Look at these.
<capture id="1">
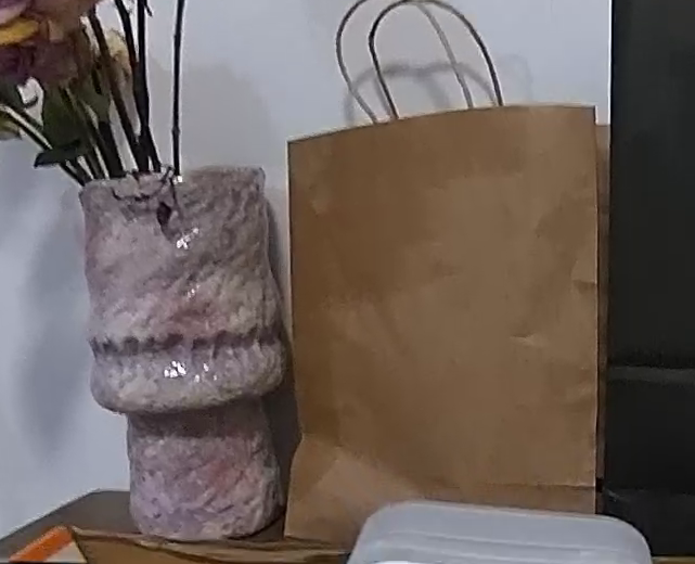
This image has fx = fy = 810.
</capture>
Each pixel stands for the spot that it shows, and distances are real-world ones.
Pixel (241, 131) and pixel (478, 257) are 23.0 cm apart.
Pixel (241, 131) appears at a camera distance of 59.8 cm.
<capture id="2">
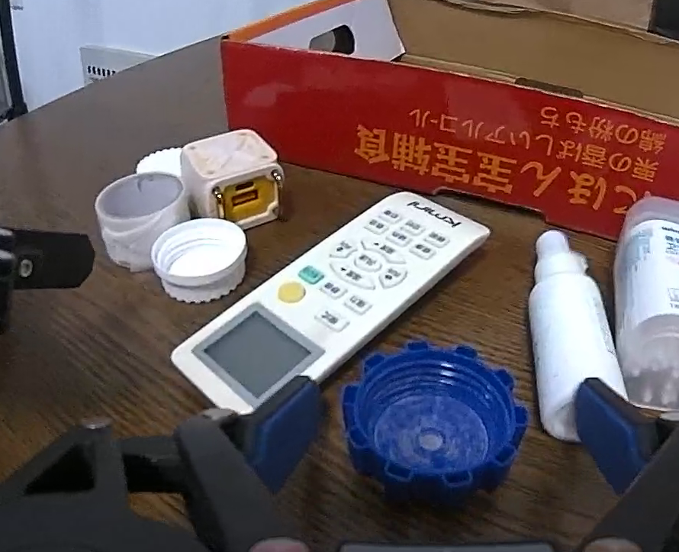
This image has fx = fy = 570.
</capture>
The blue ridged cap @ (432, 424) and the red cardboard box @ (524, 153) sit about 16.5 cm from each other.
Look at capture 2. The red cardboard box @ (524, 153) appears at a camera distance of 25.8 cm.
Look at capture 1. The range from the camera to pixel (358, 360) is 50.5 cm.
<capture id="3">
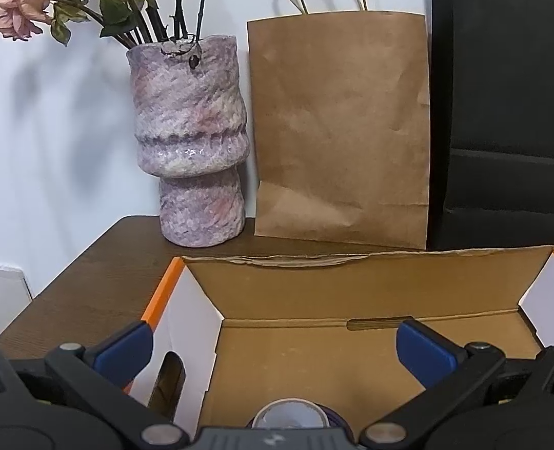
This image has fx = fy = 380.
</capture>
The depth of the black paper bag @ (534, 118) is 32.1 cm.
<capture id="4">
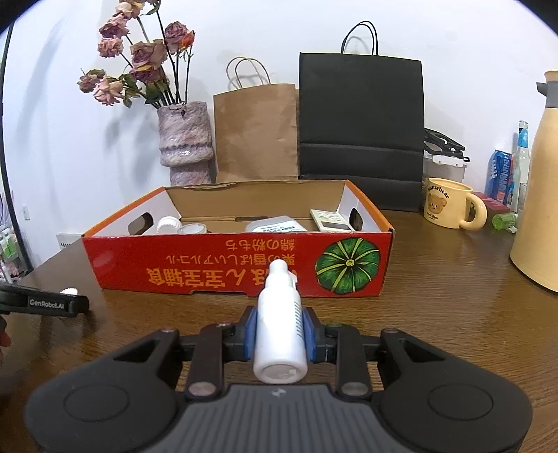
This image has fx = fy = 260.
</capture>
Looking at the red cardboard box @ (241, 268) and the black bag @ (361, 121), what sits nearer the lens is the red cardboard box.
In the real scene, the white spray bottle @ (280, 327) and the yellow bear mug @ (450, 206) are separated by 43.2 cm, point to point.
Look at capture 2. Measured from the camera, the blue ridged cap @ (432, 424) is 14.2 cm away.
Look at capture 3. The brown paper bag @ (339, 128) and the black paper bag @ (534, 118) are 21.8 cm apart.
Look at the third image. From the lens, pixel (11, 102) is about 54.6 cm away.
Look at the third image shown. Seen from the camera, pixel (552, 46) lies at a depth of 28.7 cm.
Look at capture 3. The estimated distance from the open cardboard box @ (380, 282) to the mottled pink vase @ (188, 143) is 24.0 cm.
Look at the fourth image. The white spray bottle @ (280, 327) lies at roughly 12.0 cm from the camera.
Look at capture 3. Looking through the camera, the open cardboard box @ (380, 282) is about 30.0 cm away.
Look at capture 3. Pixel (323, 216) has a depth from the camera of 44.7 cm.
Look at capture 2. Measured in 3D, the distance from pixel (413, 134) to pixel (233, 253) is 11.3 cm.
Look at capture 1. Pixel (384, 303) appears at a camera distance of 49.3 cm.
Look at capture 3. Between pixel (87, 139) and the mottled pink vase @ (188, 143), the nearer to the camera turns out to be the mottled pink vase @ (188, 143).
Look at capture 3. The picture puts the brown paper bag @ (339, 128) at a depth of 41.2 cm.
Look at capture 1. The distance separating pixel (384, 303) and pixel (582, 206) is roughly 13.2 cm.
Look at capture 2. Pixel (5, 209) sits 30.2 cm from the camera.
